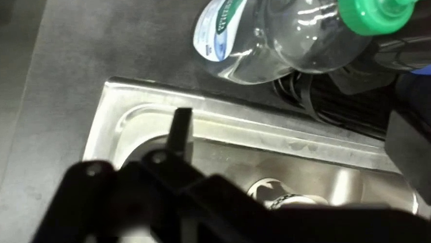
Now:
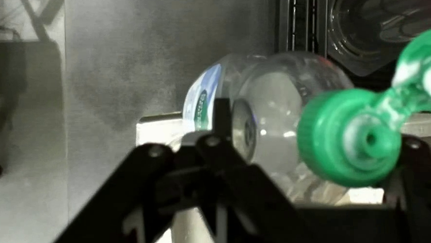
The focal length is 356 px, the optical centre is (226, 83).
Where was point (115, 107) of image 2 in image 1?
[88, 57]
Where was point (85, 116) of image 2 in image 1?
[54, 58]
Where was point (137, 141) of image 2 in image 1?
[102, 99]
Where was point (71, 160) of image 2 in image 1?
[27, 99]
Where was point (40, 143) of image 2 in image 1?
[10, 80]
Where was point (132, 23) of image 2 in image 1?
out of view
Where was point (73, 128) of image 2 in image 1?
[38, 67]
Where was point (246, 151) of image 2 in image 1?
moved
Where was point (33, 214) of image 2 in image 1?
out of view
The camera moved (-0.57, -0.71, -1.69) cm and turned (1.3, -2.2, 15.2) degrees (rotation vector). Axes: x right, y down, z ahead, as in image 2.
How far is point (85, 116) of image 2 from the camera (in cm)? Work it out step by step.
Same point in image 1: (54, 58)
Lens distortion: small
With the camera's turn undone = (54, 58) rotated by (-1.3, 2.2, -15.2) degrees = (71, 110)
Parallax in x = 71 - 85 = -14 px
Pixels from centre = 71 - 226 = -155 px
Depth = (focal length * move right - pixels from centre * move ahead) / parallax = (356 * (-0.57) - (-155) * (-1.69)) / (-14) = (-202.92 - 261.95) / (-14) = -464.87 / (-14) = 33.2 cm
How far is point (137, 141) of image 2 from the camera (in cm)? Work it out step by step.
Same point in image 1: (102, 99)
Lens distortion: small
With the camera's turn undone = (102, 99) rotated by (-1.3, 2.2, -15.2) degrees = (126, 137)
Parallax in x = 126 - 137 = -11 px
Pixels from centre = 126 - 226 = -100 px
Depth = (focal length * move right - pixels from centre * move ahead) / parallax = (356 * (-0.57) - (-100) * (-1.69)) / (-11) = (-202.92 - 169) / (-11) = -371.92 / (-11) = 33.8 cm
